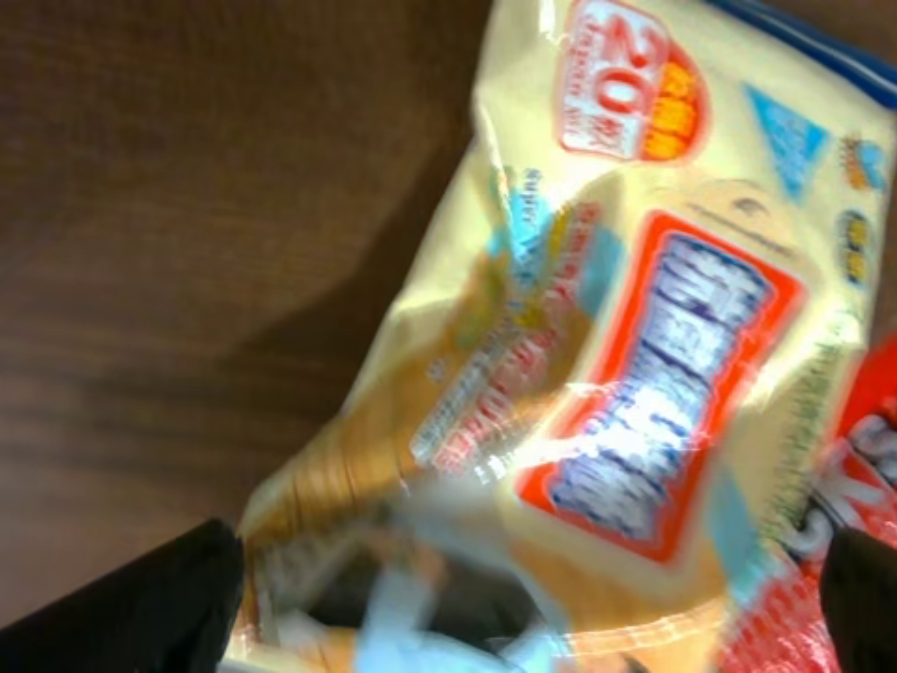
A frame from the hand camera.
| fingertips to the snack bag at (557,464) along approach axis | 1.8 inches |
